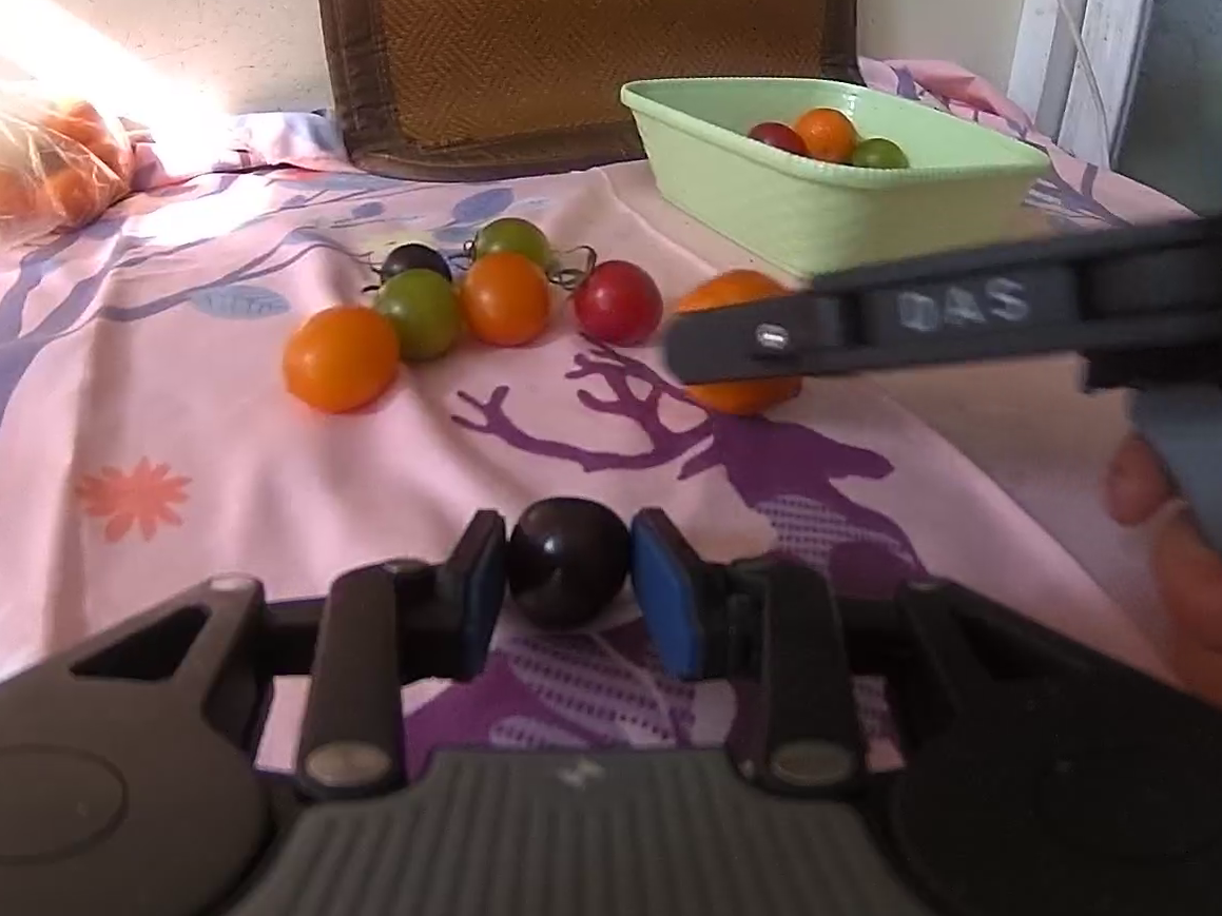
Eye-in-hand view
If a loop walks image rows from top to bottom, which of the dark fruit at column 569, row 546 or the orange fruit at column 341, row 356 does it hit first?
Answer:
the orange fruit
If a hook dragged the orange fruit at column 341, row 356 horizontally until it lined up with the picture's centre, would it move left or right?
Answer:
right
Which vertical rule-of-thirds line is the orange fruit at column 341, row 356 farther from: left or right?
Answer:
right
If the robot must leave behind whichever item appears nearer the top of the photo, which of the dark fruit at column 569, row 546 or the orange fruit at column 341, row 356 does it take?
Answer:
the dark fruit
